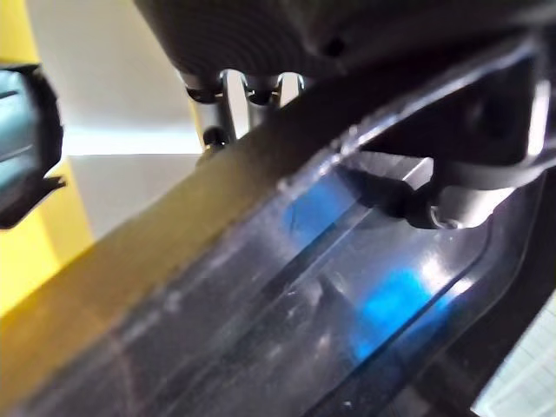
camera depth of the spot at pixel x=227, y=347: 92 mm
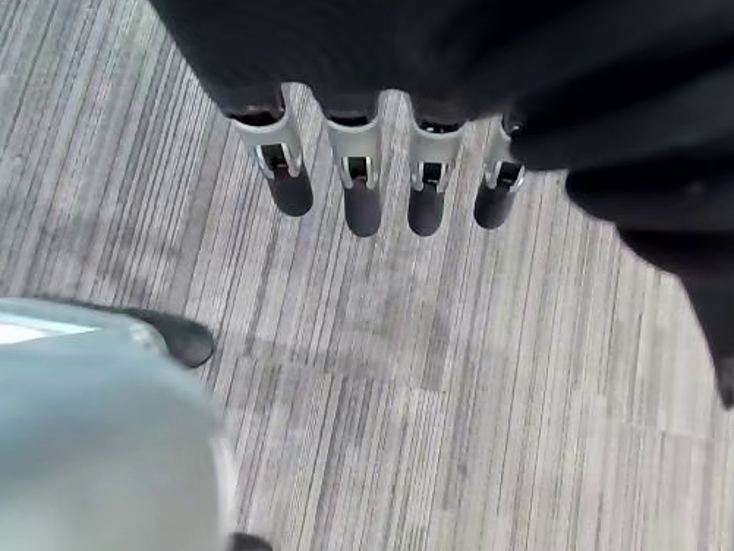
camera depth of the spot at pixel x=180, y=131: 610 mm
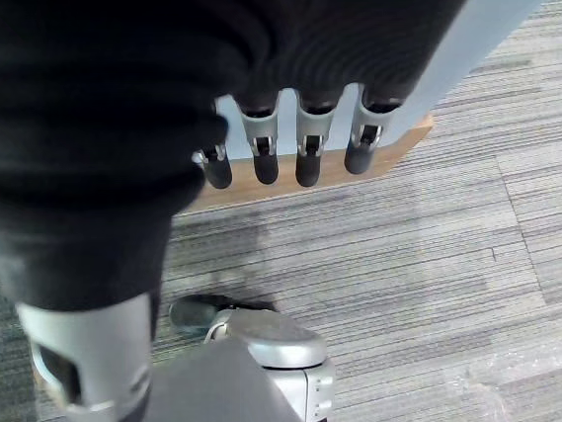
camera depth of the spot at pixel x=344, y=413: 531 mm
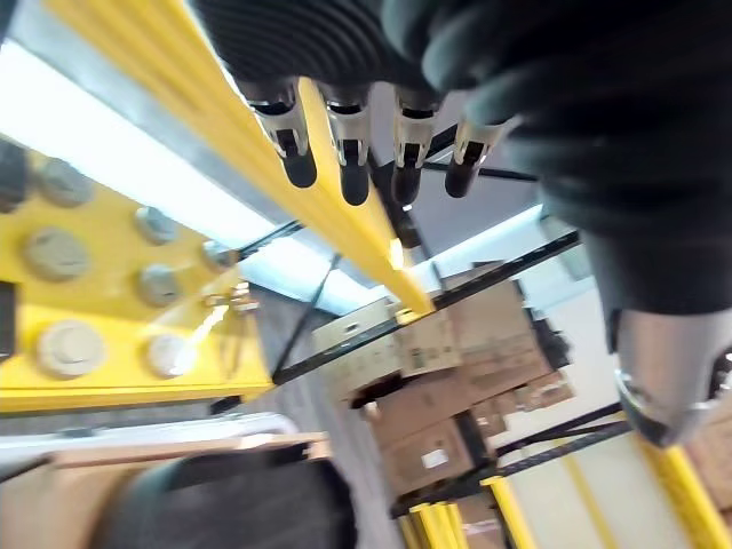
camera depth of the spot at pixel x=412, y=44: 63 mm
